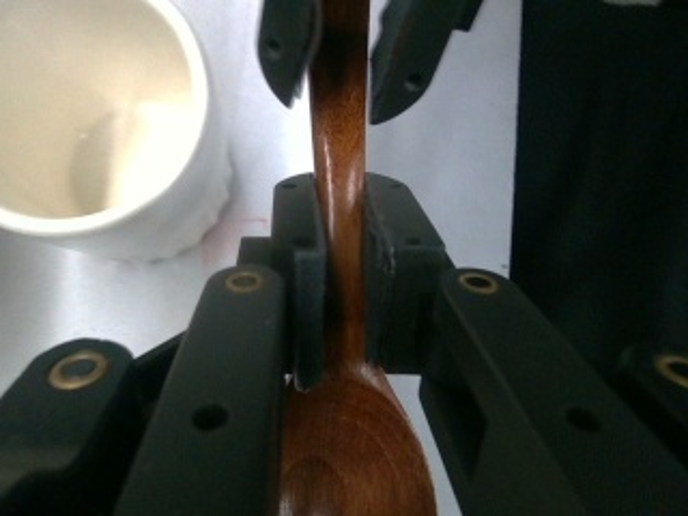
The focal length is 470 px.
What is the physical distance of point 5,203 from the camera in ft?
0.327

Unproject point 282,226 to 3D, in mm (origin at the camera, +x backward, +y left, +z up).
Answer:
(-91, 12, 6)

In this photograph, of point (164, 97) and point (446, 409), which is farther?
point (164, 97)

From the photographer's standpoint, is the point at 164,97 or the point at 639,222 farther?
the point at 639,222

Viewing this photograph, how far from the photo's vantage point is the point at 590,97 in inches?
10.75

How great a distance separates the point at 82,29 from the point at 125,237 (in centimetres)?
5.6

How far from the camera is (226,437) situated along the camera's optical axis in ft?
0.165

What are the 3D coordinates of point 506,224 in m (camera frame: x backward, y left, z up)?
(-0.183, -0.061, 0.013)

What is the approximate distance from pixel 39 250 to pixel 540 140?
253 millimetres

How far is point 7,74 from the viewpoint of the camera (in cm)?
11.1

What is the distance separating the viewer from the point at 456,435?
75 millimetres

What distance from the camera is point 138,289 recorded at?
0.161 m

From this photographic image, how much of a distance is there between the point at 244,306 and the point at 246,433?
0.025 m

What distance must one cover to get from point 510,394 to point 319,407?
4.1 centimetres

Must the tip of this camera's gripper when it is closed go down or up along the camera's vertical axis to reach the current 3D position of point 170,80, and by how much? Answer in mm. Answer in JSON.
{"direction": "up", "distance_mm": 50}

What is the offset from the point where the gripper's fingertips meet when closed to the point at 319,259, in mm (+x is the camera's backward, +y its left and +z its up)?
(25, 0, -5)

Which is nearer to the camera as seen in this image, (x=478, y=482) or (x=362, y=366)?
(x=478, y=482)

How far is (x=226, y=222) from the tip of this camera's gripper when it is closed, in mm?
72

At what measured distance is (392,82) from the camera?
0.297ft

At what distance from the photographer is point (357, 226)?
0.098 m

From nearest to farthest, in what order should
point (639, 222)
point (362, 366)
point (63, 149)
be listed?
1. point (362, 366)
2. point (63, 149)
3. point (639, 222)

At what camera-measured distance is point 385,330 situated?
8.7cm

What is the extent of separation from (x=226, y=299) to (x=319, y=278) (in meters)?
0.017

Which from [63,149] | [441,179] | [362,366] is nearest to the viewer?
[362,366]

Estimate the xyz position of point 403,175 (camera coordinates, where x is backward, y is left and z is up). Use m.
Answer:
(-0.180, -0.022, 0.031)

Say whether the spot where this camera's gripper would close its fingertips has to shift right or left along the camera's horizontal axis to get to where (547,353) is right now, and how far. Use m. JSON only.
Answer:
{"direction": "right", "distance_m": 0.032}

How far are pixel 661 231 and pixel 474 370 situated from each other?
251 millimetres
